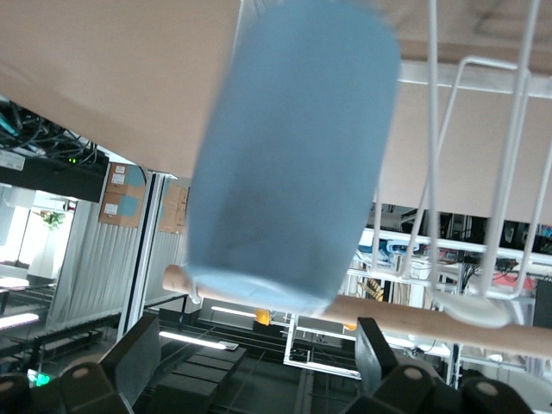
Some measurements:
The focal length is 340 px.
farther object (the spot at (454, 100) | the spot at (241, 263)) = spot at (454, 100)
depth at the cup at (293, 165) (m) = 0.121
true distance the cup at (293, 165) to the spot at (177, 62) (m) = 0.233
